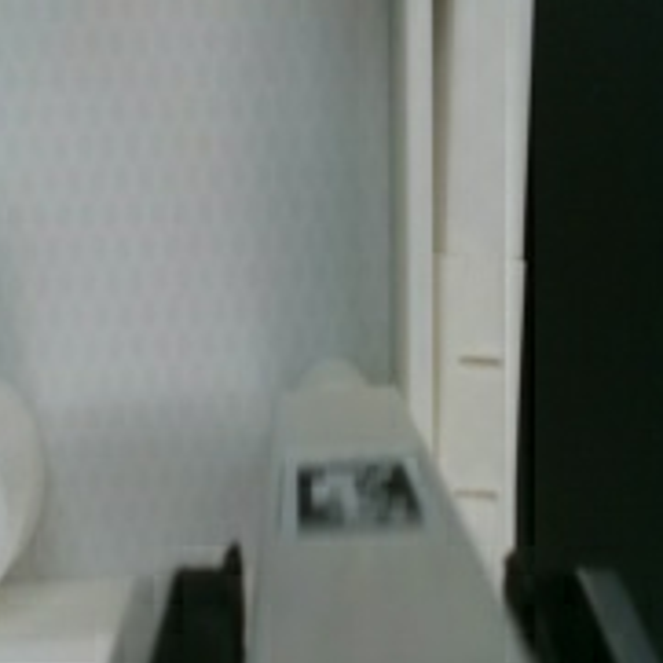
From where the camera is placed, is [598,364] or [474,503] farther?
[598,364]

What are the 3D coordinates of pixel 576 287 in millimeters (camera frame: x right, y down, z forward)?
(76, -8, 179)

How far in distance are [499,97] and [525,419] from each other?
0.209ft

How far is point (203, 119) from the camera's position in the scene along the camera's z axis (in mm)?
168

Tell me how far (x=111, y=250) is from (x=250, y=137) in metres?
0.04

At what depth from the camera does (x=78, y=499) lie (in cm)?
17.4

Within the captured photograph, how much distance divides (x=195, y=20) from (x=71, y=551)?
3.78 inches

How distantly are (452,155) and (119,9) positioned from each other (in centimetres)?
9.7

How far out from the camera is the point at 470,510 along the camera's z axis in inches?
5.94

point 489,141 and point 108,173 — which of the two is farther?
point 108,173

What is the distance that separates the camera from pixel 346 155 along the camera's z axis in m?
0.17

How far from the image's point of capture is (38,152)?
166mm

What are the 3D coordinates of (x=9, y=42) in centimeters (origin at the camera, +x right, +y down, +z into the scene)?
(-9.1, -4.6, 16.4)

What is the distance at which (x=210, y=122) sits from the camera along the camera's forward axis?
169 mm

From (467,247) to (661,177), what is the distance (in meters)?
0.07

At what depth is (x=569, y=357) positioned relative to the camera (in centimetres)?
18.0

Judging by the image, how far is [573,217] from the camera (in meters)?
0.18

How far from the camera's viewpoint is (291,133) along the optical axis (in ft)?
0.56

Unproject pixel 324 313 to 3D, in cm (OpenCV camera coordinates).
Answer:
(-0.2, -0.3, 17.4)

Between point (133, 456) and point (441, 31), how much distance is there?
112 mm
